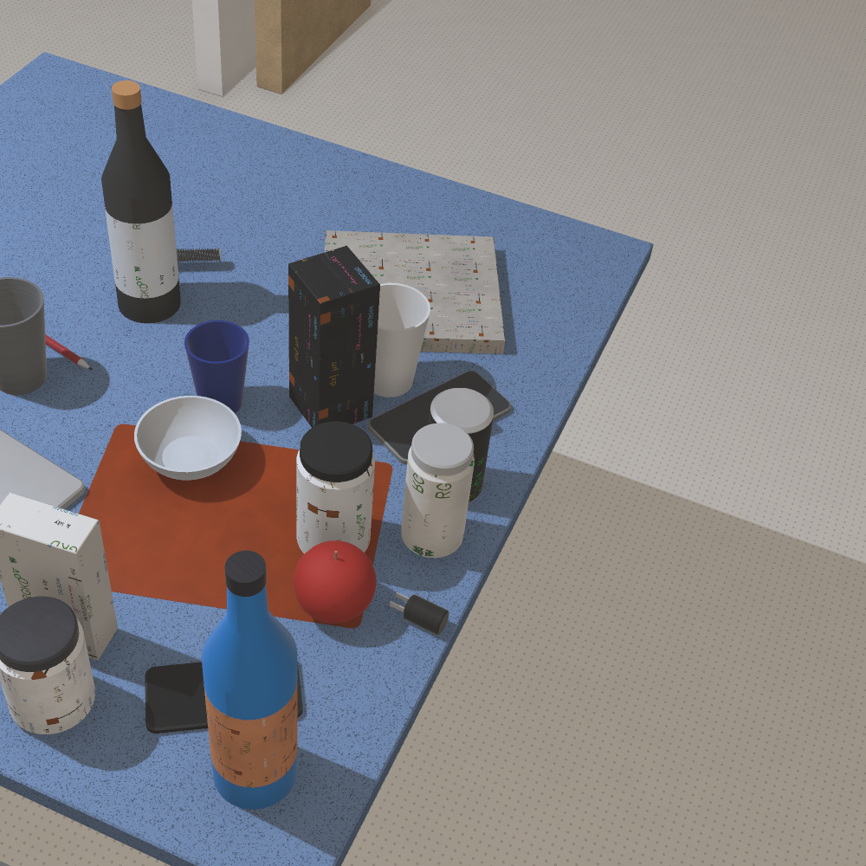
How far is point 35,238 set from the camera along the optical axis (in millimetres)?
1655

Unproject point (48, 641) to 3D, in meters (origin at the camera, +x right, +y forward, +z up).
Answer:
(-0.330, 1.104, -0.179)

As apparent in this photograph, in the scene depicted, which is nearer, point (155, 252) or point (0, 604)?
point (0, 604)

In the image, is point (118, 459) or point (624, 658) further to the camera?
point (624, 658)

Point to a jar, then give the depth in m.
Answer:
[437,490], 1.261 m

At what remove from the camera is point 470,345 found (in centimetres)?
155.7

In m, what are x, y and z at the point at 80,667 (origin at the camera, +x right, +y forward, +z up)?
(-0.311, 1.134, -0.207)

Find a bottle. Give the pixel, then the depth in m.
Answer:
[251, 693], 1.001 m

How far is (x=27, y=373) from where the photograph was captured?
1.440 m

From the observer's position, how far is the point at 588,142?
3537 millimetres

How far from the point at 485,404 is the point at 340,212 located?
0.521 m

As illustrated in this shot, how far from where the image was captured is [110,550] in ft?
4.331

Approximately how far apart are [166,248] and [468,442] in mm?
475

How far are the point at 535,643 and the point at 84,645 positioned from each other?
4.438 ft

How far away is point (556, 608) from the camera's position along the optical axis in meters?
2.436

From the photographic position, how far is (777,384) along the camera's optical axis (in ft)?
9.563

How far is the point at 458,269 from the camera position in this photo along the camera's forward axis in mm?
1639

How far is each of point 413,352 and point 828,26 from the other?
317.5 cm

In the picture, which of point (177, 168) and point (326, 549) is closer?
point (326, 549)
